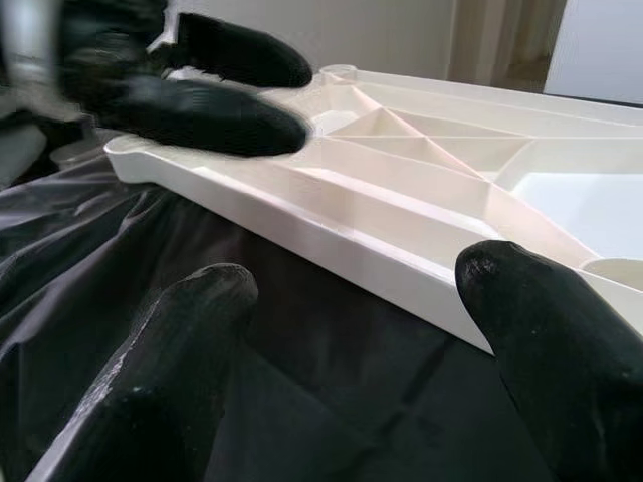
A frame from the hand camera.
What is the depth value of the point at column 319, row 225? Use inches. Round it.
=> 8 inches
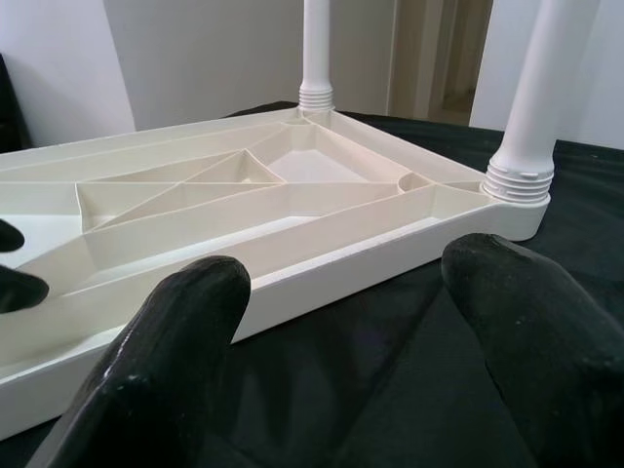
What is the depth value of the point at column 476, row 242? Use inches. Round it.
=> 4 inches
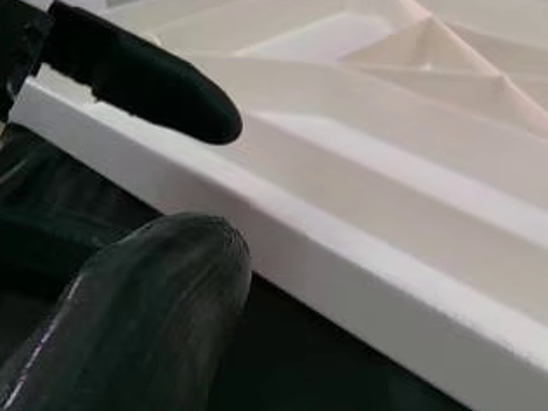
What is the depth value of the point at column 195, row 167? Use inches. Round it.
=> 10 inches
